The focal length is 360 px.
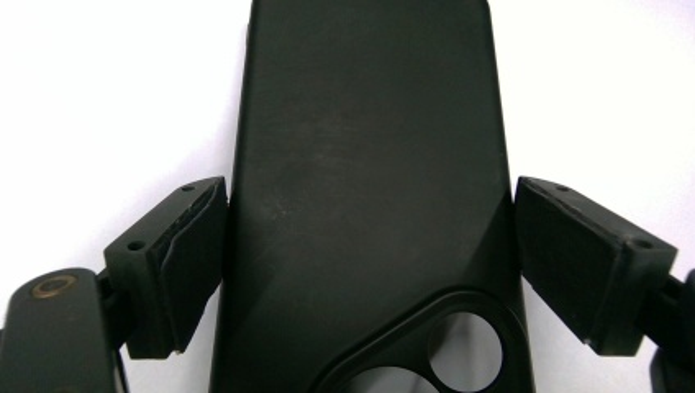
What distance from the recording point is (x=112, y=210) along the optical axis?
0.369ft

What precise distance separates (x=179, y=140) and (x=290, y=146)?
51 millimetres

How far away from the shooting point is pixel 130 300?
6.4cm

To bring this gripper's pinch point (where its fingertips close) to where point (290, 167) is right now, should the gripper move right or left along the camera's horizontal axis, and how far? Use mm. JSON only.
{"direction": "left", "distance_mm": 24}

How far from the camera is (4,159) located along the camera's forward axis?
11.5 centimetres

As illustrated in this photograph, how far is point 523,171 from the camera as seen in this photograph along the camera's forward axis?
0.122 m

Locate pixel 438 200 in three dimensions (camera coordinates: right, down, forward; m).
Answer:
(0.023, 0.001, 0.089)

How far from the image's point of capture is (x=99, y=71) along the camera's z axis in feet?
0.412

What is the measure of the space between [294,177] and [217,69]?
65mm

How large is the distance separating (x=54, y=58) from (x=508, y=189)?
158 mm

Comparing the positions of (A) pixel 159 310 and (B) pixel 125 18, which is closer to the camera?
(A) pixel 159 310

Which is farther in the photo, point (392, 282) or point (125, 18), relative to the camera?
point (125, 18)

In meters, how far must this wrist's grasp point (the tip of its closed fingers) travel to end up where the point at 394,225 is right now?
0.025

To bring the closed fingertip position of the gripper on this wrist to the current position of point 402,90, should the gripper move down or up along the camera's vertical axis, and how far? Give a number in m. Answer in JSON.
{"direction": "up", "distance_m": 0.031}

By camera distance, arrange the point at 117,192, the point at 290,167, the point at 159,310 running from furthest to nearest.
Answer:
the point at 117,192 → the point at 290,167 → the point at 159,310

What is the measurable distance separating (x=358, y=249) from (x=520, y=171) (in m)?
0.071

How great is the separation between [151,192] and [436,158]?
0.295 ft

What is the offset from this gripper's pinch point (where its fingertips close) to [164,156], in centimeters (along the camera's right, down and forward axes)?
(-7.1, -1.5, 0.7)

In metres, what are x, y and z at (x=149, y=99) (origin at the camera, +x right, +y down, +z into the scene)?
(-0.069, -0.034, 0.123)

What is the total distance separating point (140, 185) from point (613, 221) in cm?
12.7

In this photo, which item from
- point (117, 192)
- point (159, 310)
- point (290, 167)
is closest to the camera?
point (159, 310)

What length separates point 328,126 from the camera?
9.3cm

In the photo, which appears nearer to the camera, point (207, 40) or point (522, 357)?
point (522, 357)

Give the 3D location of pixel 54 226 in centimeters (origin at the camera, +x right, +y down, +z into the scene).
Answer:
(-9.2, 0.9, 11.1)

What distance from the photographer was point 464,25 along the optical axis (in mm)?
103

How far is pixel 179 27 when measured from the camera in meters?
0.132

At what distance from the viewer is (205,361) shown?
99 millimetres
